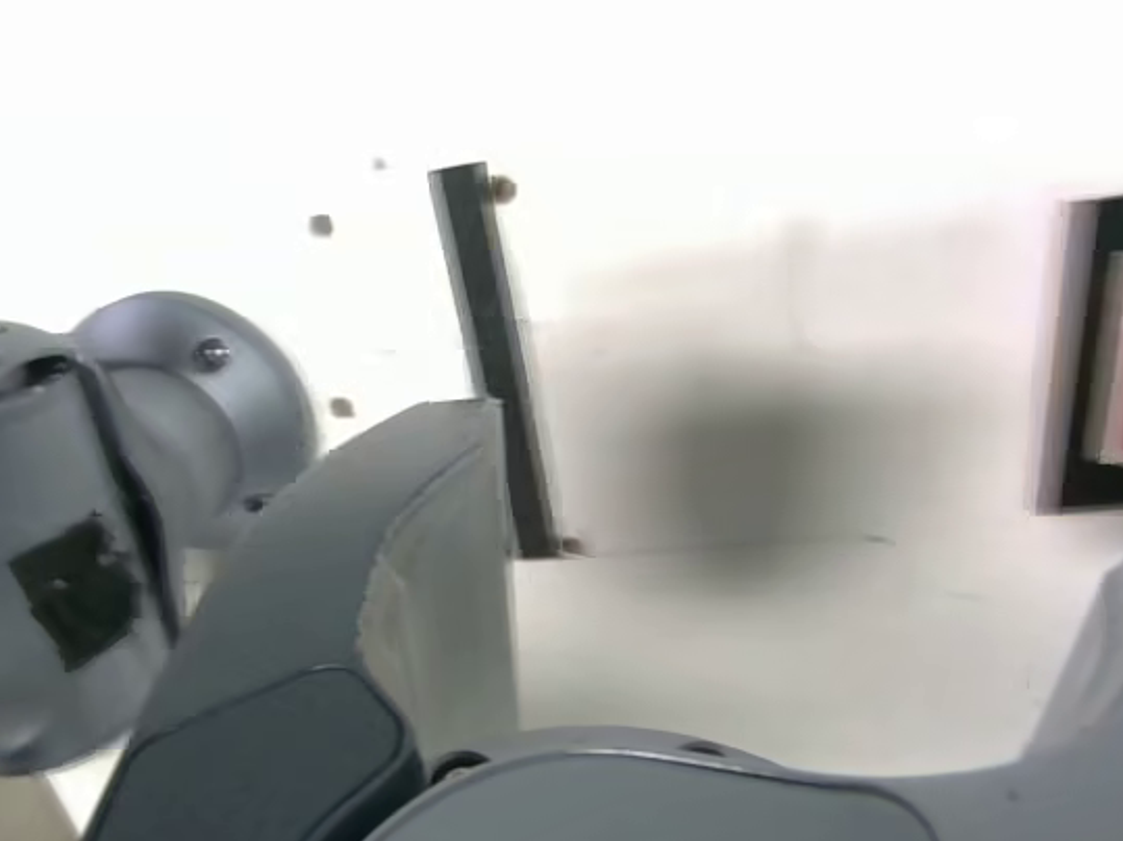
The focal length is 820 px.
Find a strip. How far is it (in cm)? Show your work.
Pixel: (496, 359)
Edge pixels: (456, 168), (537, 557)
Size in the image = sqrt((537 - 456)^2 + (557 - 168)^2) = 397 px
Real size: about 14.8 cm
Distance from the camera = focal length * real size / size in the image = 820 * 14.8 / 397 = 30.6 cm
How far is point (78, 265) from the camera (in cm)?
30.2
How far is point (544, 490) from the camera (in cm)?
31.2
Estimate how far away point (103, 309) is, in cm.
29.9
